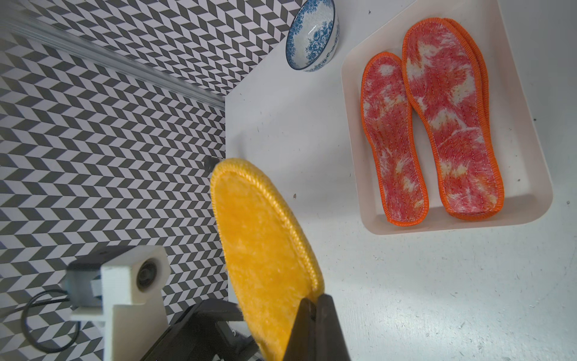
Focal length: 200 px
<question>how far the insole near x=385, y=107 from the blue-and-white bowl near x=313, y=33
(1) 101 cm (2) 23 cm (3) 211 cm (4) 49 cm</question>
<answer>(2) 23 cm</answer>
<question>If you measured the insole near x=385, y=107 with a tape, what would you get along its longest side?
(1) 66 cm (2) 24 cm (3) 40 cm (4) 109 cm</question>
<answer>(2) 24 cm</answer>
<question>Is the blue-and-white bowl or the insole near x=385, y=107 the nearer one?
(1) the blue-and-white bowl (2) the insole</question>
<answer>(2) the insole</answer>
